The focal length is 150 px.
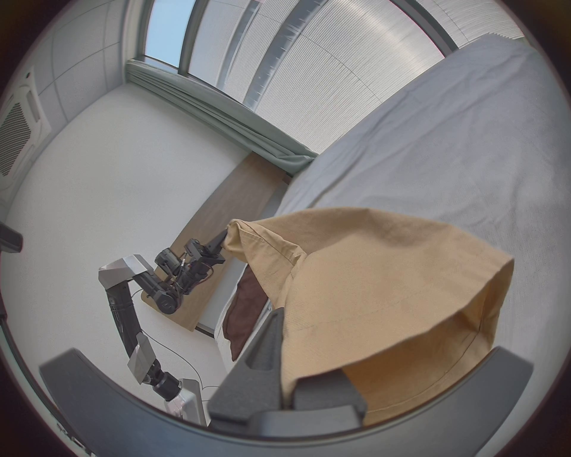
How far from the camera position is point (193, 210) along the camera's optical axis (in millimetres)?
1003

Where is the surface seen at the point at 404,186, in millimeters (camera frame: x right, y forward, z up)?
(253, 272, 89)

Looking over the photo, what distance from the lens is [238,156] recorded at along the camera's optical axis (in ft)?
4.399

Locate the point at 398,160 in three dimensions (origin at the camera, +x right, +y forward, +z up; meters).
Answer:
(0.294, 0.325, 0.177)

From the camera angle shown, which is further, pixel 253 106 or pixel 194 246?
pixel 253 106

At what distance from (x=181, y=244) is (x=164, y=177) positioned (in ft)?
1.829

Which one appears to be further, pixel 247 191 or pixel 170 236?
pixel 247 191

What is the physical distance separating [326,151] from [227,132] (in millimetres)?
873

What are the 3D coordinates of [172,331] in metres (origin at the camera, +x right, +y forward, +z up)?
(-0.670, 0.675, -0.609)

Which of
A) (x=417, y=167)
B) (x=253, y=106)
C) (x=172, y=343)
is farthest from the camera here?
(x=253, y=106)

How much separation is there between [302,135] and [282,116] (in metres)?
0.226

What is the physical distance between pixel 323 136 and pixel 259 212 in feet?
2.632

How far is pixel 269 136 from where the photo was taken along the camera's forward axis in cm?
115.1

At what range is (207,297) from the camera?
846mm

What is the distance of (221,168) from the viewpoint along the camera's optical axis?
3.976ft

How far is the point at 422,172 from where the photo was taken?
241 mm

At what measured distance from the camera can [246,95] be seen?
100.2 cm

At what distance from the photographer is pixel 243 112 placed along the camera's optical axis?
1.035 m

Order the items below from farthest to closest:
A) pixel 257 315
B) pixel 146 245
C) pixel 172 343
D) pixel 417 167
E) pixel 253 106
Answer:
pixel 253 106, pixel 146 245, pixel 172 343, pixel 257 315, pixel 417 167

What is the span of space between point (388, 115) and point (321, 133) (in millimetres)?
654

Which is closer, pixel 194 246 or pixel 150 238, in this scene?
pixel 194 246

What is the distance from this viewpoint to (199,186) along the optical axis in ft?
3.536

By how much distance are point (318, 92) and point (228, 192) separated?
98.8 centimetres
